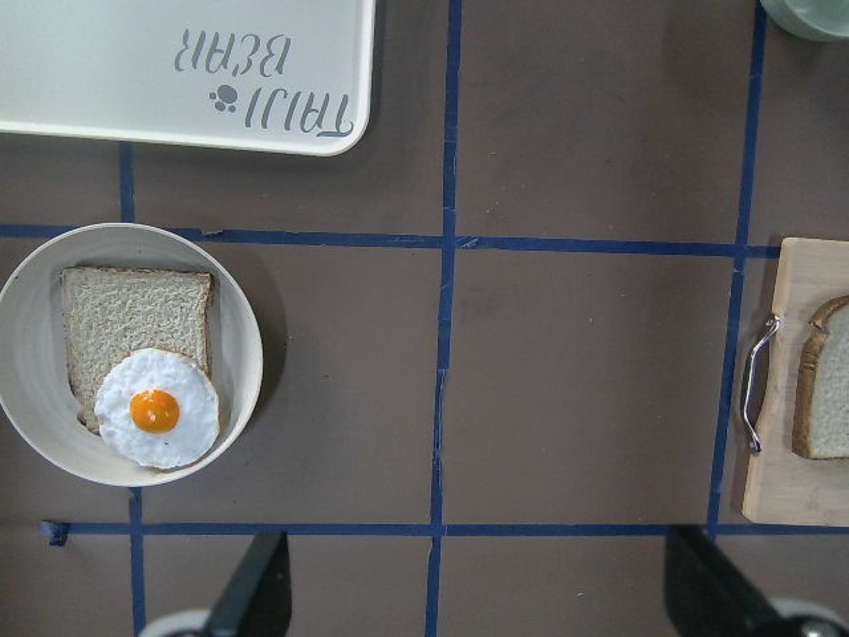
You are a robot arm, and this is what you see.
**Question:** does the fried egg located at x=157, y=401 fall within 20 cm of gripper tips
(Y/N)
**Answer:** N

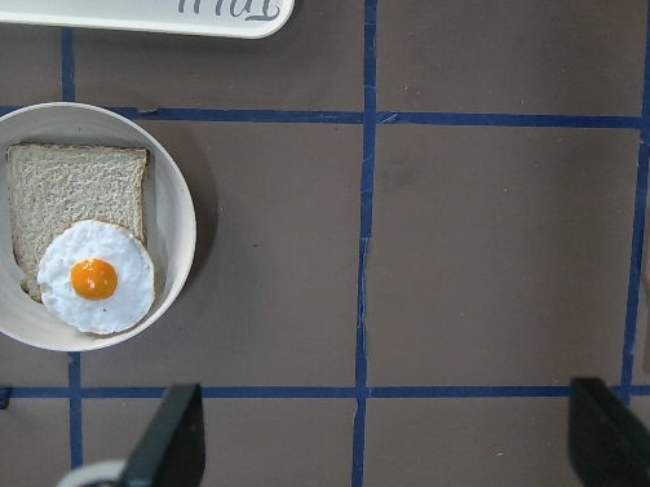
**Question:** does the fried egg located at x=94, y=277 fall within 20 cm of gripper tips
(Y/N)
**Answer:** N

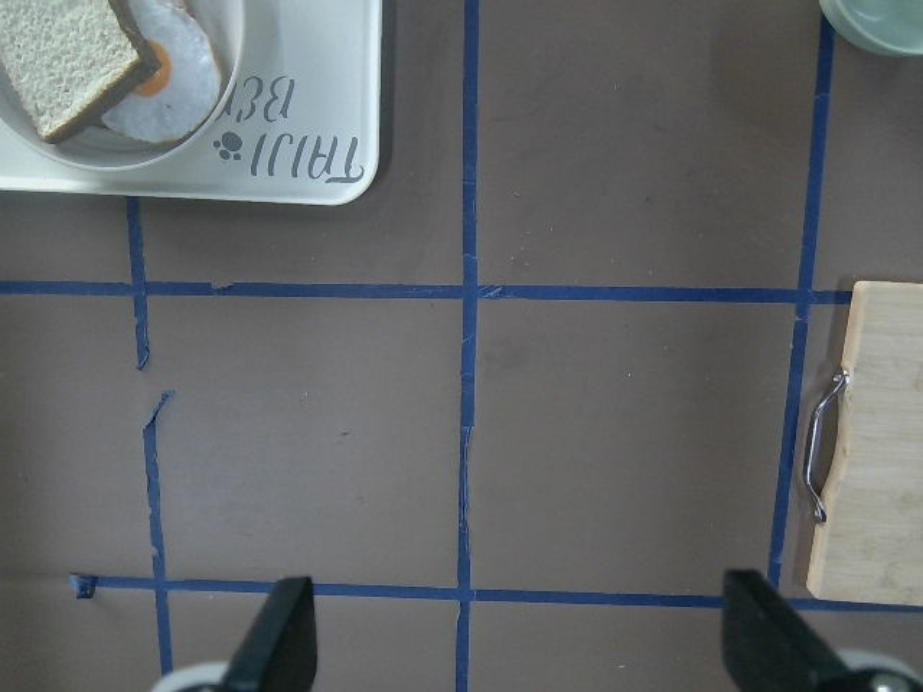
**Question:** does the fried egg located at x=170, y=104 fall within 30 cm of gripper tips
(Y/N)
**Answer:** N

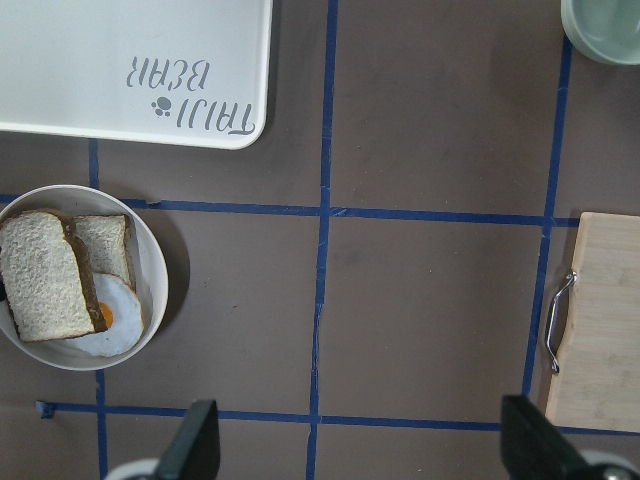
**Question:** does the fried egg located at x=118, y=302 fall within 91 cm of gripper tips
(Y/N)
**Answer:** Y

